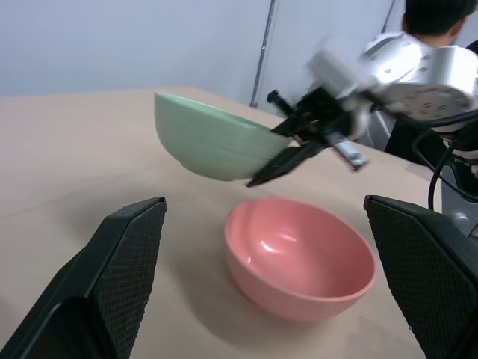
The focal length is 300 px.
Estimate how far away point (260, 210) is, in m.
0.310
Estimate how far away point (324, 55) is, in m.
0.230
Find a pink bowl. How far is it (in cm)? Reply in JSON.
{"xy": [302, 265], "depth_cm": 29.1}
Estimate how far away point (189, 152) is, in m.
0.237
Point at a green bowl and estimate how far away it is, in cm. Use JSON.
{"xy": [219, 145], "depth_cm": 22.9}
